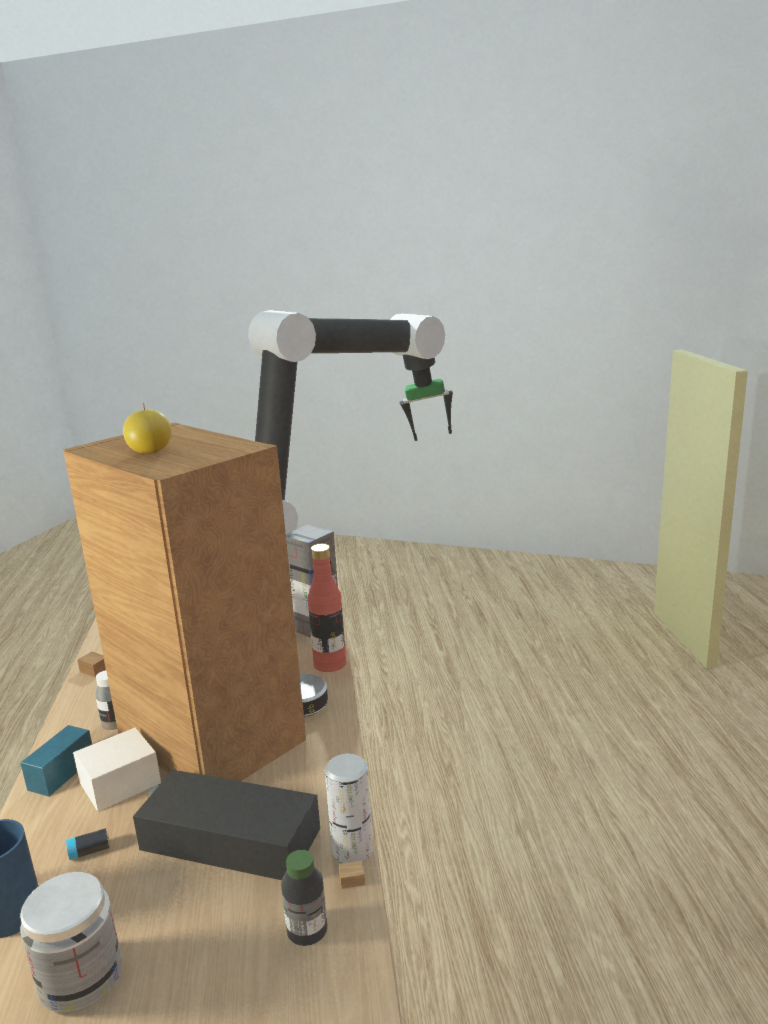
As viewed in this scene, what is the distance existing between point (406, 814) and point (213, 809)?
1430 mm

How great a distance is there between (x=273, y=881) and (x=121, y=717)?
41.0 centimetres

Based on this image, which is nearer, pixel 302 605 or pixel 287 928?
pixel 287 928

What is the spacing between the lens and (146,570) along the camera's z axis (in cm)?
106.2

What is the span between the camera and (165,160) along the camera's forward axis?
160.23 inches

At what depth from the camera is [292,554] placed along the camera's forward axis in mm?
1531

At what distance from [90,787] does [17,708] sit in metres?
2.107

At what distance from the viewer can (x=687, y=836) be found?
2.213 meters

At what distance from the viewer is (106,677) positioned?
1.297m

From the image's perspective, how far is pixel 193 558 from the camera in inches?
40.78

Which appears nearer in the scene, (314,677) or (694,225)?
(314,677)

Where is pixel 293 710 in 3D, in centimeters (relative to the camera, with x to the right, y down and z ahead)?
(-13.8, 30.3, 122.9)

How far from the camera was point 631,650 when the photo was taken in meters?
3.149

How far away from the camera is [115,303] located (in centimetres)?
446.7

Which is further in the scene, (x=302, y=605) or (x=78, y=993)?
(x=302, y=605)

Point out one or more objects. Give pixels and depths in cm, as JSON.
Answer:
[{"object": "block", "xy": [351, 874], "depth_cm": 97.6}]

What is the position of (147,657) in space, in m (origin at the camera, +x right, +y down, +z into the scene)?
(-0.334, 0.206, 1.137)

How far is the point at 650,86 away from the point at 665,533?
1.792m
